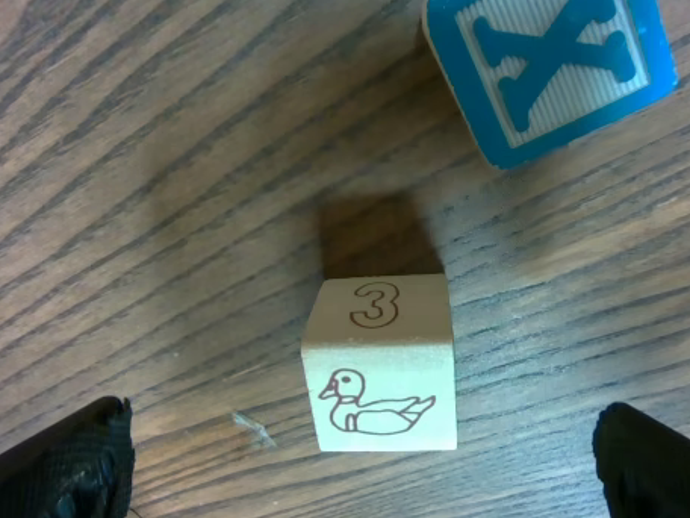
Q1. In a mirrored, selfie-style preview of this shot, which way from the pale wooden cube located at <376, 347> is the blue cube located at <551, 46>: right or left?
A1. left

Q2. Which way would a fan aimed from the pale wooden cube located at <376, 347> at the blue cube located at <551, 46> push the air, right or left as seen by the camera?
A2. right

Q3. For a loop over y counting down from height-1 in top-left-origin pixel coordinates, which is reached first, the blue cube located at <551, 46> or the pale wooden cube located at <376, 347>?
A3. the pale wooden cube

